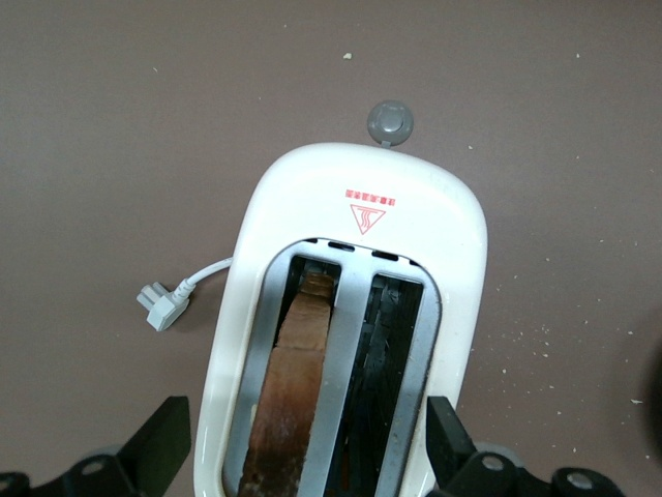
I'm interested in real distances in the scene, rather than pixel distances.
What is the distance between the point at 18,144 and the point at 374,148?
13.93 inches

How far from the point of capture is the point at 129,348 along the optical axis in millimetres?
368

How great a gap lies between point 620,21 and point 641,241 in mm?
189

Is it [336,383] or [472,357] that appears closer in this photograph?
[336,383]

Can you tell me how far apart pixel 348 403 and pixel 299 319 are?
0.232ft

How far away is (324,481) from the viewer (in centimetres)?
20.4

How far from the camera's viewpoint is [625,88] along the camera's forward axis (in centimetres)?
34.1

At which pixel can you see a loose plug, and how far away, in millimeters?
(159, 304), 338 millimeters

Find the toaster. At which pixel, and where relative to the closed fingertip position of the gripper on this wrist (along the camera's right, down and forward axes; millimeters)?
(446, 224), offset (64, -76, 28)

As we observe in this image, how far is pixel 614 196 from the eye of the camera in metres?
0.34

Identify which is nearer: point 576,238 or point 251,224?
point 251,224

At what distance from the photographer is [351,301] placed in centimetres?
20.0

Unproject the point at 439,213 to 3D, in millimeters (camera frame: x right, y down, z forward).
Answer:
(50, -19, 192)

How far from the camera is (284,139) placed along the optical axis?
35.4 cm

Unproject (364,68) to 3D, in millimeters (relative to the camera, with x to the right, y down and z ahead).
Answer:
(26, -161, 349)

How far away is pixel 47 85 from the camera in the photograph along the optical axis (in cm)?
36.0

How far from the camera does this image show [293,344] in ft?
0.49

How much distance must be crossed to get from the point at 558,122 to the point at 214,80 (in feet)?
0.99

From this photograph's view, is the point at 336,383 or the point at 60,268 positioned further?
the point at 60,268
